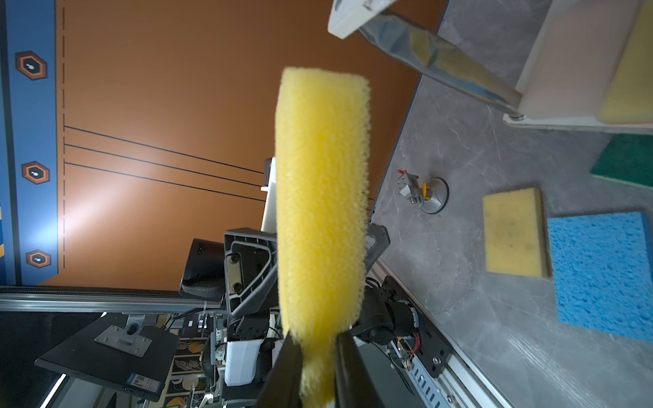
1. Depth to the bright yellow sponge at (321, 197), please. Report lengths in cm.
Roughly 7.5 centimetres.
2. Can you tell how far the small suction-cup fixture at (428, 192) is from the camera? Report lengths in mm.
Roughly 479 millimetres.
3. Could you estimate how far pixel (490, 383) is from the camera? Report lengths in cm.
Roughly 34.4 centimetres.
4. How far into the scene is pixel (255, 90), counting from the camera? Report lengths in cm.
Roughly 54.8 centimetres.
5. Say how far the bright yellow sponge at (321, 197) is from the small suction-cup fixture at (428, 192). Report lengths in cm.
Roughly 46.3 centimetres.
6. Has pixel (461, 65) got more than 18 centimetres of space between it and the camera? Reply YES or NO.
YES.
